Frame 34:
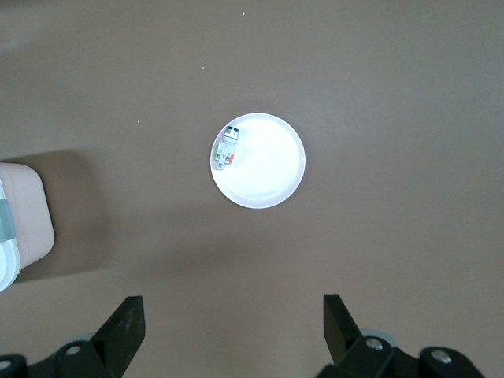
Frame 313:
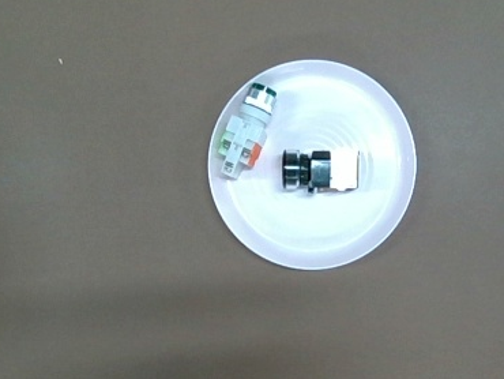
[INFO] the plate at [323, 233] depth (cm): 48.0
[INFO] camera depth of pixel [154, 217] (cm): 50.0
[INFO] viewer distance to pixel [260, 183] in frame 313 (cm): 48.9
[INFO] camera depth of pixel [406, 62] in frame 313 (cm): 47.7
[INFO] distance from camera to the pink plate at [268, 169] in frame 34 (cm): 60.8
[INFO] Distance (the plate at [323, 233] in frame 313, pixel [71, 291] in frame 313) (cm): 24.2
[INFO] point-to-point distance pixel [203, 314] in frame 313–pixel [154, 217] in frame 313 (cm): 10.0
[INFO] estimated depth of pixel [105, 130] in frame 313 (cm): 50.9
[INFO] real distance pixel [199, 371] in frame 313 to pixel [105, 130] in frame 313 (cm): 24.0
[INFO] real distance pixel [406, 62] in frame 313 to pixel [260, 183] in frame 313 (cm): 17.1
